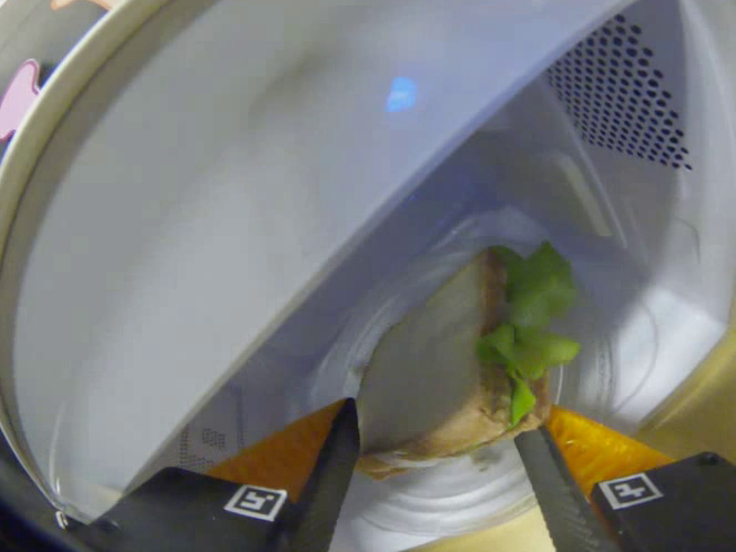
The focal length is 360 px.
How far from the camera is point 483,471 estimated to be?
161 millimetres

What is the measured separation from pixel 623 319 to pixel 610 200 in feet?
0.276

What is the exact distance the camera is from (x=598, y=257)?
19.0 cm

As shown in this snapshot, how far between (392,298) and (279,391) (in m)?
0.139

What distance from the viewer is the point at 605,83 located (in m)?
0.067

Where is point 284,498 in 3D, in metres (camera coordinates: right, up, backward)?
(-0.024, -0.063, -0.070)

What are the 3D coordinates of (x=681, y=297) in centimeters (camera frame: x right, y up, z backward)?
(16.1, -1.7, -13.1)

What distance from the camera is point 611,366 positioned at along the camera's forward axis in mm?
151

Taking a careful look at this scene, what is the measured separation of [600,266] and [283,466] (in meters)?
0.209

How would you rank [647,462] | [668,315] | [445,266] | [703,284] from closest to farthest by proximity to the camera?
[647,462] → [703,284] → [668,315] → [445,266]

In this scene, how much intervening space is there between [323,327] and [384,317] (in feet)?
0.173

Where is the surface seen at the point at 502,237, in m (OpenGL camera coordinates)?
(0.104, 0.033, -0.258)

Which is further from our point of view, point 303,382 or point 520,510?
point 303,382

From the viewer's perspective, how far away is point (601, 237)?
16.6cm

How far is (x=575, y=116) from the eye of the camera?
0.096 m

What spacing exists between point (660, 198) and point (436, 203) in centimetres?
19.4

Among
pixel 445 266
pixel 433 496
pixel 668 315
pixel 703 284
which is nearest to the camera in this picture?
pixel 703 284

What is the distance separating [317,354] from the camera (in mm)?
302

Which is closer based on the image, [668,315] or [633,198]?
[633,198]

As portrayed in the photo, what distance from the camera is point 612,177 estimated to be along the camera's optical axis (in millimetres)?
110

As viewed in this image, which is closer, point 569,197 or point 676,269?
point 676,269

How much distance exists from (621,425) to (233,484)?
17.2cm

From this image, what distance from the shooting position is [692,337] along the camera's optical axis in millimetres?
121
